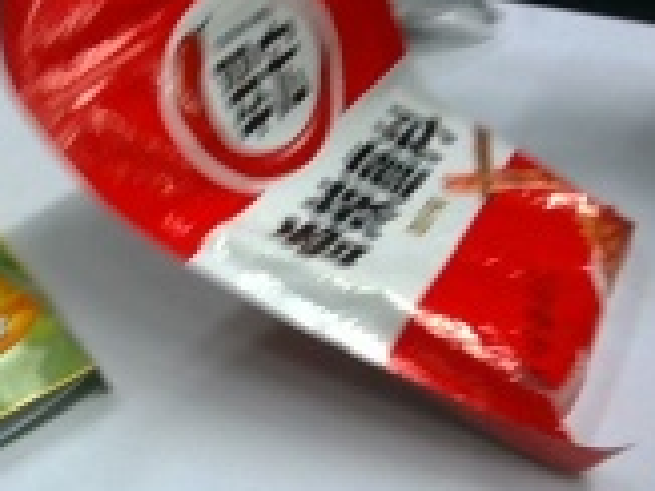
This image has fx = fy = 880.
measured depth of pixel <2, 167>	0.371 m
depth reading for pixel <38, 78>	0.231 m
pixel <307, 428> camera depth	0.252 m
pixel <46, 6> depth (from camera)	0.233 m
which nearer pixel <150, 14> or pixel <303, 10>	Pixel <150, 14>
range pixel <150, 14> to pixel <303, 10>	0.062 m
